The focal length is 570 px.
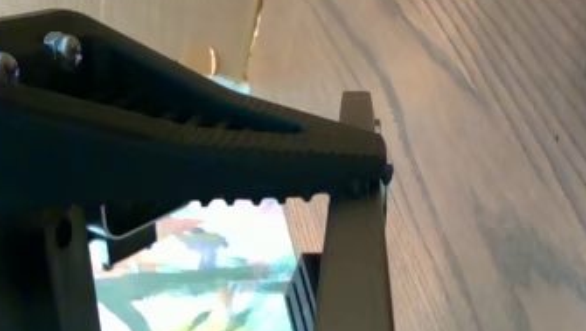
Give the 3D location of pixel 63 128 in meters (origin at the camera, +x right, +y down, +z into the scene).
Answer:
(-0.030, -0.005, 0.076)

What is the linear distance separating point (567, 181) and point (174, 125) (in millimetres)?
184

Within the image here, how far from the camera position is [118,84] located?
10.9 cm

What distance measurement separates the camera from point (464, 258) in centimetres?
27.8

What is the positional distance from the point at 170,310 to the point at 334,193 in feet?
3.425

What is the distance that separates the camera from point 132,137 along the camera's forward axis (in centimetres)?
7.9

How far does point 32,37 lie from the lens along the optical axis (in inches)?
4.05

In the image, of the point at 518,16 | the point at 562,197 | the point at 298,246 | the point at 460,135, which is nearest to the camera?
the point at 562,197

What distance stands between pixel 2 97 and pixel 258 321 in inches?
44.25

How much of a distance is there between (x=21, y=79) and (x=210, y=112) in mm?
32

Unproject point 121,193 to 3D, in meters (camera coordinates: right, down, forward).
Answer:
(-0.024, 0.004, 0.081)

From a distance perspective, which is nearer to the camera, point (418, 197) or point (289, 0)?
point (418, 197)

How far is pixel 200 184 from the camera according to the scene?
83mm

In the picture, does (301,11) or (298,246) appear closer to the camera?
(298,246)

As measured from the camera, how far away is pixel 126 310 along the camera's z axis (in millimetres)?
1045

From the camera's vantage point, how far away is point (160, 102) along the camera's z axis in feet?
0.347

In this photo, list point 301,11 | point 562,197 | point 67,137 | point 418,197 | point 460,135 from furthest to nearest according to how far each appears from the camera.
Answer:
point 301,11, point 418,197, point 460,135, point 562,197, point 67,137

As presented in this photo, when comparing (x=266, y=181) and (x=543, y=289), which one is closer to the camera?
(x=266, y=181)

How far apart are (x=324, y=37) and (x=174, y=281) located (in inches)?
26.11

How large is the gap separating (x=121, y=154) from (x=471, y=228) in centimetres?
22.6

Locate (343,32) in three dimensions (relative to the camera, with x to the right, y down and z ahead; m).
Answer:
(0.039, -0.101, 0.441)

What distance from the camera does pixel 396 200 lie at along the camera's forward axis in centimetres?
34.6

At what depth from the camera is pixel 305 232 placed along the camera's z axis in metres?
0.490
